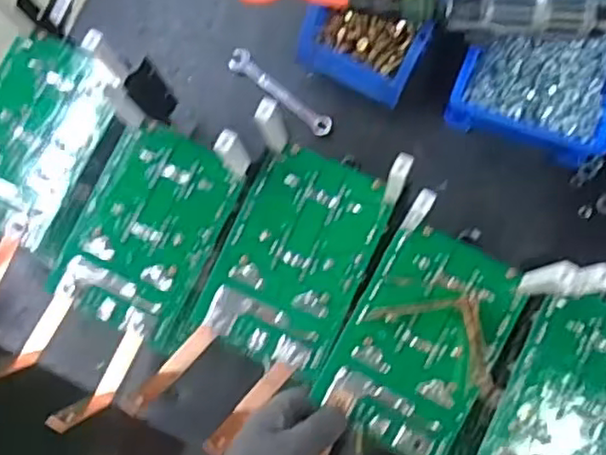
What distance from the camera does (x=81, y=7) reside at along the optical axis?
0.69 metres

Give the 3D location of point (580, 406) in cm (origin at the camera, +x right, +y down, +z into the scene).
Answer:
(20.8, 13.4, 47.9)

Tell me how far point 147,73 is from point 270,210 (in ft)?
0.52

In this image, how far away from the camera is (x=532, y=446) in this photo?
478 millimetres

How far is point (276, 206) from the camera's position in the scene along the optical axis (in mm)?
516

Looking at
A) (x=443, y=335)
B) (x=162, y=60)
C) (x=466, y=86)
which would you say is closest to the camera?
(x=443, y=335)

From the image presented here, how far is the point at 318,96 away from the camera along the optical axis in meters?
0.67

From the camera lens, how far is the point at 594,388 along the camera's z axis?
1.577ft

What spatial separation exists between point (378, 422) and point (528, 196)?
283 mm

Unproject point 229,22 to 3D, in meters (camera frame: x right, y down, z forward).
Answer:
(-0.078, -0.215, 0.680)

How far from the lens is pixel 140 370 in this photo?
505 millimetres

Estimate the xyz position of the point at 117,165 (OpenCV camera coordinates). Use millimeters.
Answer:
(-155, -51, 529)

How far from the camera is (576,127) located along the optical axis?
60.2 centimetres

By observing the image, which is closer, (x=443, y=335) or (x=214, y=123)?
(x=443, y=335)

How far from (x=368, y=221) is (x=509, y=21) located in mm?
220

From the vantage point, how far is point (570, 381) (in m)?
0.48

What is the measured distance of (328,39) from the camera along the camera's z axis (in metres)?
0.63

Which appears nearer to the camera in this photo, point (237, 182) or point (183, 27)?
point (237, 182)

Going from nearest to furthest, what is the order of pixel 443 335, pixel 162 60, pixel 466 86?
1. pixel 443 335
2. pixel 466 86
3. pixel 162 60

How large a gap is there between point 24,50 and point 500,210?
461 mm

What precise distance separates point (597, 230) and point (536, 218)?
0.06m

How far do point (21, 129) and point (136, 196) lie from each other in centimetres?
11.8

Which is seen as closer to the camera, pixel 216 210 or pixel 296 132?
pixel 216 210
